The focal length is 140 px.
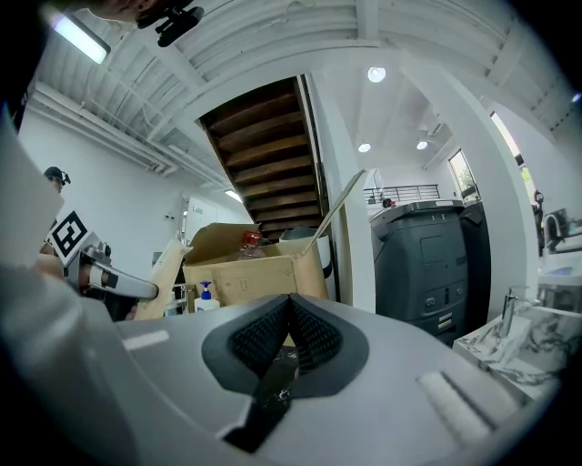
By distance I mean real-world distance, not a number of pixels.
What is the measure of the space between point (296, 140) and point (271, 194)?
910 mm

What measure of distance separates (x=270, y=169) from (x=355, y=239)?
63.15 inches

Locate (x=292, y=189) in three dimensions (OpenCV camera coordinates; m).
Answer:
(0.004, -0.591, 2.025)

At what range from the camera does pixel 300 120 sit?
128.3 centimetres

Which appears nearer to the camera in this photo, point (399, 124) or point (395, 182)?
point (399, 124)

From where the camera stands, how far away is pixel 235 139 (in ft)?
4.842

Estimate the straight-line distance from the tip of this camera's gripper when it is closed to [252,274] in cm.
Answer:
28.2

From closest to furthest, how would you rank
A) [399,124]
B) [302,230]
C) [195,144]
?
[302,230] < [195,144] < [399,124]

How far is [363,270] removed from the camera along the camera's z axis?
50.1cm

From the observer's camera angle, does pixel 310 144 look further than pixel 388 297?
Yes

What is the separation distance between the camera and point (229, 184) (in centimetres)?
272.9

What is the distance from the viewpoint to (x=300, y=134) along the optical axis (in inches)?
58.51

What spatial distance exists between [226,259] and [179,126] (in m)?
1.798

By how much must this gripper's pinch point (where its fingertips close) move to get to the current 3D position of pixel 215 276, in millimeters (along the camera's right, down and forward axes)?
(-241, 101, 295)

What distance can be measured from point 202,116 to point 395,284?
96.76 inches

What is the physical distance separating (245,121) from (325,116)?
1.173m

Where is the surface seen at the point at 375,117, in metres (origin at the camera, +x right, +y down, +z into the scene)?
(2.455, -3.289, 3.036)

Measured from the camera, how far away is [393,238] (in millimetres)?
611

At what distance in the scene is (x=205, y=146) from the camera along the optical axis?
64.49 inches

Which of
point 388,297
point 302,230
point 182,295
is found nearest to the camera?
point 182,295

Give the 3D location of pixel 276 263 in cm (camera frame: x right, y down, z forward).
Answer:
(-3.8, 8.7, 34.0)

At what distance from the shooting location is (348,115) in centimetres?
311.1

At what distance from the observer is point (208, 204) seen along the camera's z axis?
2.942m

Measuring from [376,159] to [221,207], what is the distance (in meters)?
5.839

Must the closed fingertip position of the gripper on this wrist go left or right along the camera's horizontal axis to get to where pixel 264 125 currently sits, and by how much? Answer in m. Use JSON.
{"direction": "left", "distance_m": 0.321}

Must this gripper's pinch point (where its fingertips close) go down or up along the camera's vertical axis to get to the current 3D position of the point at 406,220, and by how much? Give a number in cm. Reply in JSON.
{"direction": "up", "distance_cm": 9.4}

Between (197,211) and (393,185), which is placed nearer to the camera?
(197,211)
